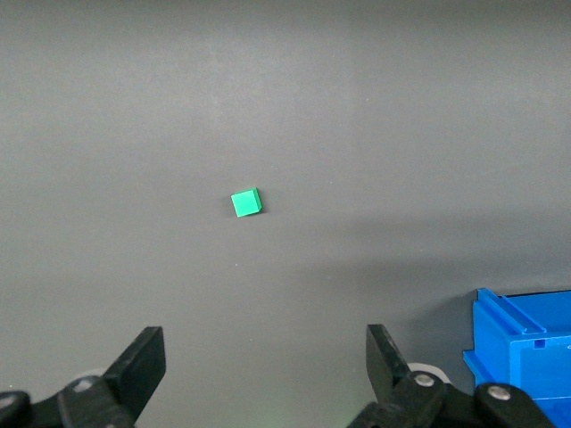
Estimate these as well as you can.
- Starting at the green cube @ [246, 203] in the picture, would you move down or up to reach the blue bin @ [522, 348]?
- Down
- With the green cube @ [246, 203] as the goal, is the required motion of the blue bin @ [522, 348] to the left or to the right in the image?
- Left
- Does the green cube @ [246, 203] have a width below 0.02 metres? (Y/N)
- N
